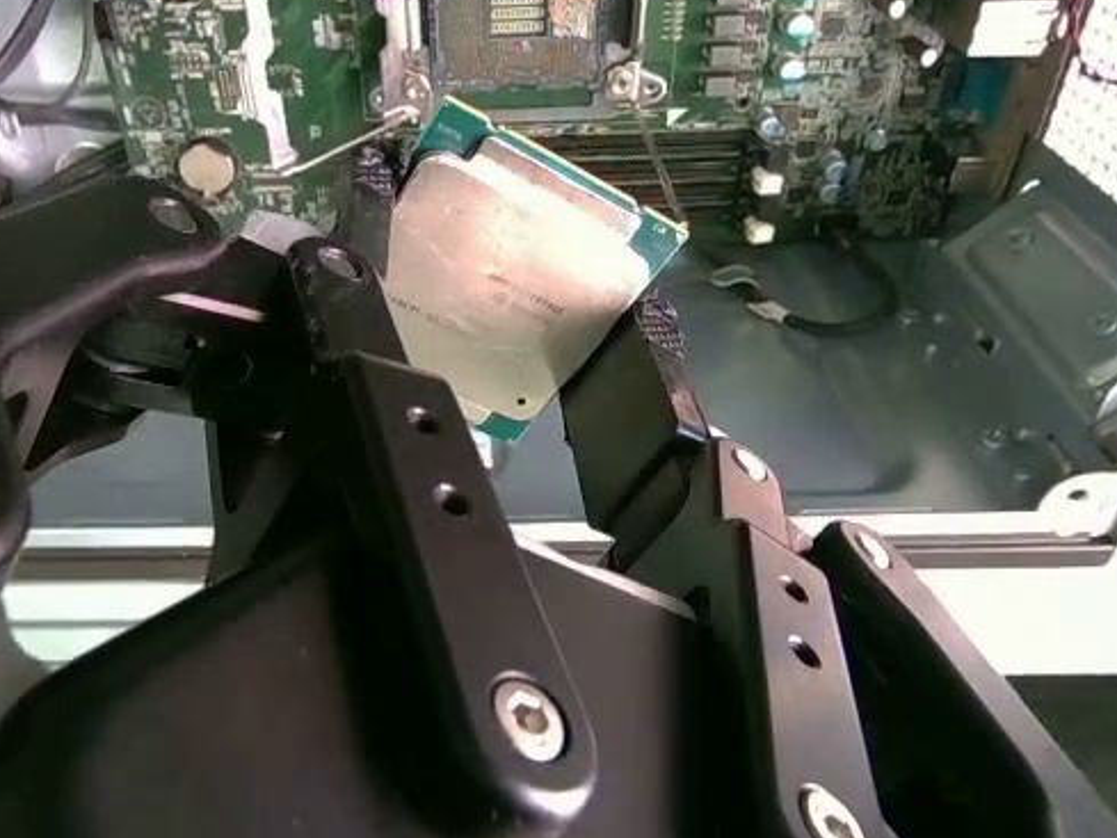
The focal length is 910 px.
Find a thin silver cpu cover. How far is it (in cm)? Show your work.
Pixel: (517, 256)
Opposite edges: (394, 221), (601, 339)
Size in pixels = sqrt((601 - 394)^2 + (339 - 221)^2) = 238 px
Physical size ≈ 4.0 cm
Depth = focal length * physical size / size in pixels = 910 * 4.0 / 238 = 15.3 cm
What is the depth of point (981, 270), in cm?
27.8
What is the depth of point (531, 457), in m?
0.26
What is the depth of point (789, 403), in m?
0.28
